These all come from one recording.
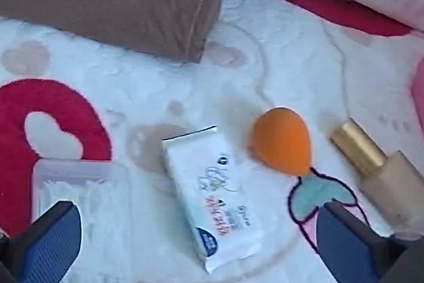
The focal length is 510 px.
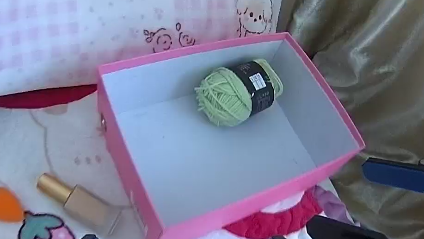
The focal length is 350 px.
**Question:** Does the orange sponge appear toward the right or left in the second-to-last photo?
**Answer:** Right.

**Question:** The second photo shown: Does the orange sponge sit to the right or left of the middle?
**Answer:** Left.

